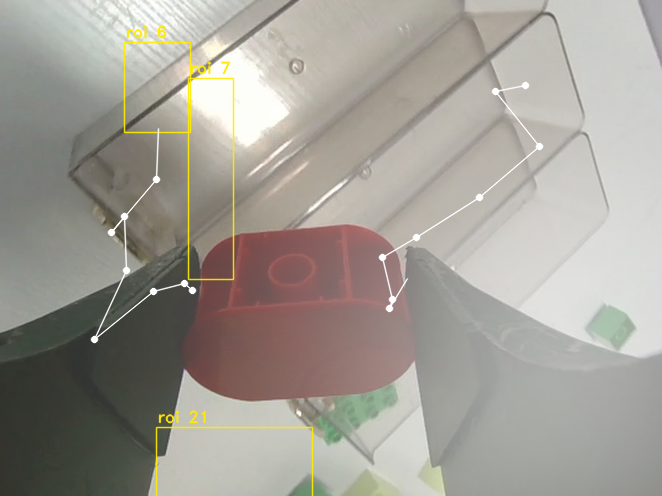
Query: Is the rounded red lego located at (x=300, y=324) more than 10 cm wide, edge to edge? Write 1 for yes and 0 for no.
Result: 0
